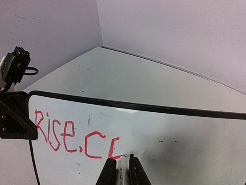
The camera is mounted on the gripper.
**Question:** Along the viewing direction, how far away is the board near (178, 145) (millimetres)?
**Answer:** about 119mm

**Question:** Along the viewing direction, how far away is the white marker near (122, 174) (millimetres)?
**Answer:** about 75mm

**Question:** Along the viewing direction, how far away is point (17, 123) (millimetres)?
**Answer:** about 170mm

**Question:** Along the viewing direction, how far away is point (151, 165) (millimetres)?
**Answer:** about 127mm

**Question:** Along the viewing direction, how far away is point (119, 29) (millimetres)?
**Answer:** about 659mm

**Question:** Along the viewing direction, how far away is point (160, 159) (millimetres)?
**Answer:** about 124mm

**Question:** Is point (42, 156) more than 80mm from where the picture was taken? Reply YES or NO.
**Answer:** YES

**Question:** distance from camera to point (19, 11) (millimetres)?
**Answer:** about 392mm

